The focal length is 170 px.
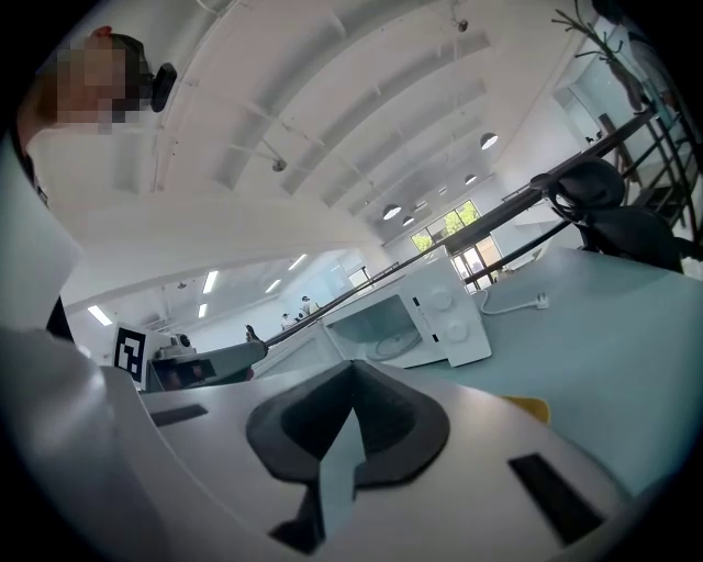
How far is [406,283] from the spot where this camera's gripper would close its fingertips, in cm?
29.4

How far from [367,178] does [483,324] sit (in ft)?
16.061

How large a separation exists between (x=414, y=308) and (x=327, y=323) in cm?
28.5

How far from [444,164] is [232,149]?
19.502ft

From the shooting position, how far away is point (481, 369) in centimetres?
27.9

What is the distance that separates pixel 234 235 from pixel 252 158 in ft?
4.208

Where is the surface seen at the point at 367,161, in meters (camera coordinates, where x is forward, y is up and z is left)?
(3.861, 3.171, -0.343)

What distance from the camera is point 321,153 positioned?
9.485 ft

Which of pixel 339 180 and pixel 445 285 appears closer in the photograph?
pixel 445 285

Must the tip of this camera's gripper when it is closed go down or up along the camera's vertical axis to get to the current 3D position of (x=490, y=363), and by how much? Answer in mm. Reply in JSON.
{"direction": "down", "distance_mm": 124}

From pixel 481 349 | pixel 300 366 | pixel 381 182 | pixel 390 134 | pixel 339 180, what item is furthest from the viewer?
pixel 381 182

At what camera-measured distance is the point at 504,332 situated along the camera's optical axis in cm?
32.5

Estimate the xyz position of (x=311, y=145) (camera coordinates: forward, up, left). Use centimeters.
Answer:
(266.8, 265.5, 84.2)

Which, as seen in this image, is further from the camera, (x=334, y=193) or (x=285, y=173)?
(x=334, y=193)

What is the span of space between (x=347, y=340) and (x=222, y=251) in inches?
98.47

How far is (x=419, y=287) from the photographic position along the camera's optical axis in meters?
0.326

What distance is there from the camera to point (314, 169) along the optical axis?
3116mm

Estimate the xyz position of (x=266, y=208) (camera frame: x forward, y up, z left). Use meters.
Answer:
(2.947, 1.465, 1.763)

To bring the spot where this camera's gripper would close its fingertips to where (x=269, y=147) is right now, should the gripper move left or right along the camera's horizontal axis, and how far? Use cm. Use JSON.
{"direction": "left", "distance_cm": 118.5}

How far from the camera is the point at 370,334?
712 millimetres

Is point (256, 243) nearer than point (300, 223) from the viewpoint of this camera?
Yes

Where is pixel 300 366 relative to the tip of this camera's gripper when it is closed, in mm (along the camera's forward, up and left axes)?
(331, -193, 149)

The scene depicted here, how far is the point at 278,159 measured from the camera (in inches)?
70.73

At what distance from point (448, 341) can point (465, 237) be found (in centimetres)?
58.1

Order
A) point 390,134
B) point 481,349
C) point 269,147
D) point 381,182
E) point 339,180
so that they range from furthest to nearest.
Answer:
point 381,182
point 339,180
point 390,134
point 269,147
point 481,349

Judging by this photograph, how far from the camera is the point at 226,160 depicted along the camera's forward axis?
1886 millimetres

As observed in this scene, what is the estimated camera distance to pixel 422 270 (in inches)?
12.34
